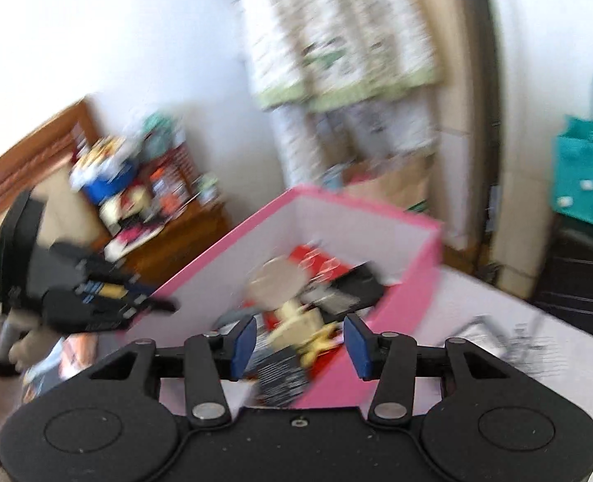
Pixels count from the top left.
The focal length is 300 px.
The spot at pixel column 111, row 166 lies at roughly 0.901 meters from the camera.
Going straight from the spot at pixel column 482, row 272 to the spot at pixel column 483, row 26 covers 0.910 meters.
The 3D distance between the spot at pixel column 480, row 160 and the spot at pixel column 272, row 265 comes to 1.029 meters.
